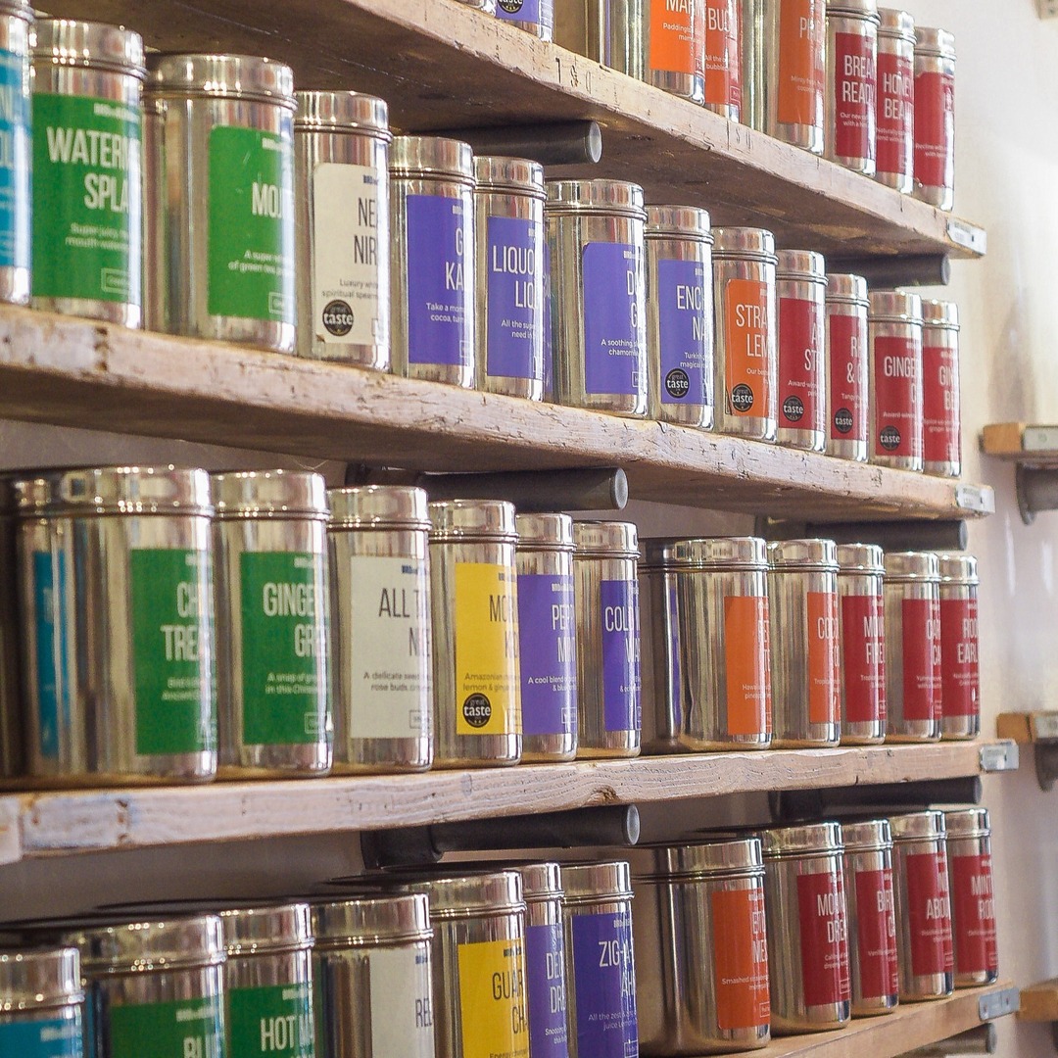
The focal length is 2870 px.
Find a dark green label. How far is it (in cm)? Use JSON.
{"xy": [86, 198], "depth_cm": 188.1}
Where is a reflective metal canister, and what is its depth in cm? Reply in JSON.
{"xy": [120, 625], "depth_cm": 188.0}
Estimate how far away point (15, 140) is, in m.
1.821
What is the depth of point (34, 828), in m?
1.752
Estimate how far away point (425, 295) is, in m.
2.197
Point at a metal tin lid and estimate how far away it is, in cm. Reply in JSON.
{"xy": [88, 45], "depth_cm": 189.6}
